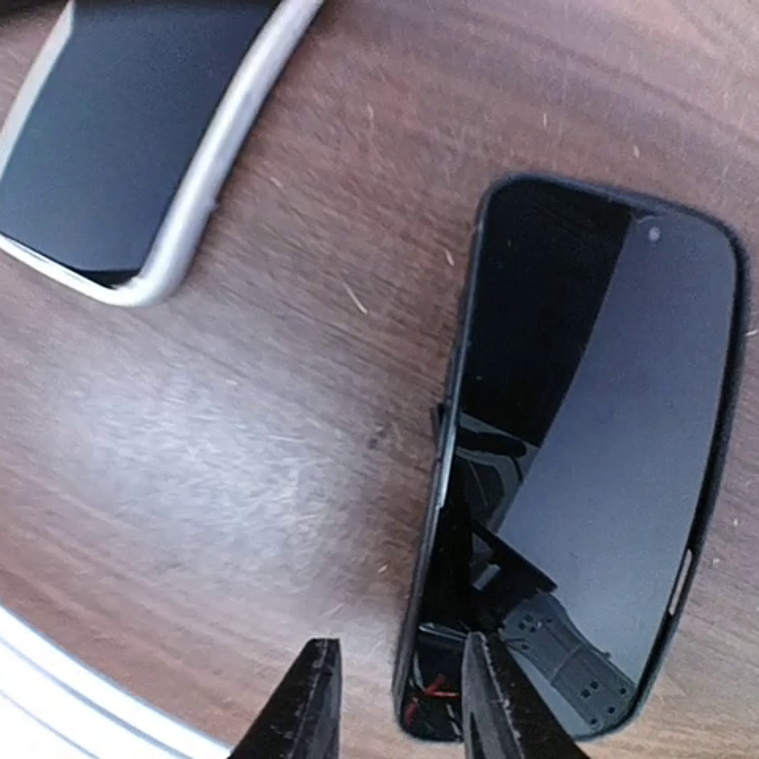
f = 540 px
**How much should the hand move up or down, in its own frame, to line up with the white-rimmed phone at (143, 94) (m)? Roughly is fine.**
Up 0.11 metres

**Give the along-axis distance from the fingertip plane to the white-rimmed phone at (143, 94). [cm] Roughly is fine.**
8 centimetres

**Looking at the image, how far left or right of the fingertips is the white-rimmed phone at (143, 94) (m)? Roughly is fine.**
Left 0.07 metres

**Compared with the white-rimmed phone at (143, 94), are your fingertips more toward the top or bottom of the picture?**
Bottom

